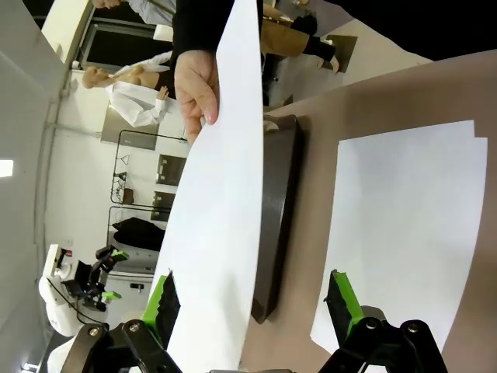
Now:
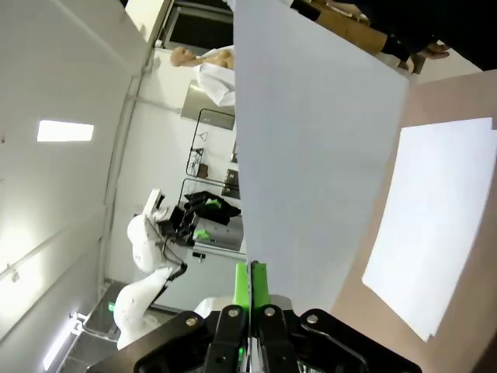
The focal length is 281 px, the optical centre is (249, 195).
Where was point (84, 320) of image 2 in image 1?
[36, 370]
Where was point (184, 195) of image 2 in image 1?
[112, 224]
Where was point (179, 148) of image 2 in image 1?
[102, 175]
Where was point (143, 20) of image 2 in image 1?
[59, 40]
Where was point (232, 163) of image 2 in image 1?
[158, 184]
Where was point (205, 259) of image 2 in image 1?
[144, 290]
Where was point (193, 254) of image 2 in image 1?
[131, 286]
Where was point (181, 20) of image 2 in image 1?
[98, 38]
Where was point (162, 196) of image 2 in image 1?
[64, 250]
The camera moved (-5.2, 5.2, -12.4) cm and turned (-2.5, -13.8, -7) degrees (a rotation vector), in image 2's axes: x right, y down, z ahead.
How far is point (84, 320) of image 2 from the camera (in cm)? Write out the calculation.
In image 1: (36, 370)
Lens distortion: too large to triangulate
Estimated depth ≈ 313.1 cm
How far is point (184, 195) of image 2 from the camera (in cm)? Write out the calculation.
In image 1: (112, 224)
Lens distortion: too large to triangulate
Estimated depth ≈ 443.7 cm
